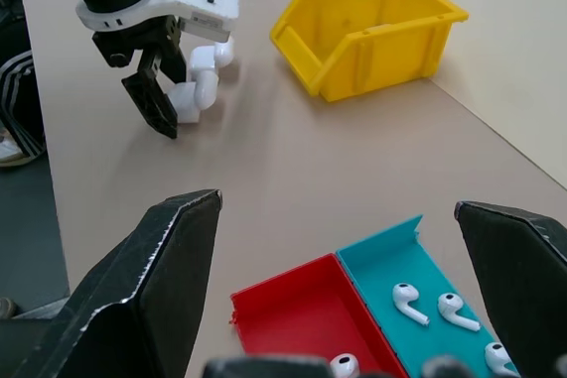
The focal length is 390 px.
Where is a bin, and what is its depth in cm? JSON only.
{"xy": [358, 36], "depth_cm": 34.9}
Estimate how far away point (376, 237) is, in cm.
26.9
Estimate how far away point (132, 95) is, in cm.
32.8
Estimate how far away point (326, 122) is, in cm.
38.1
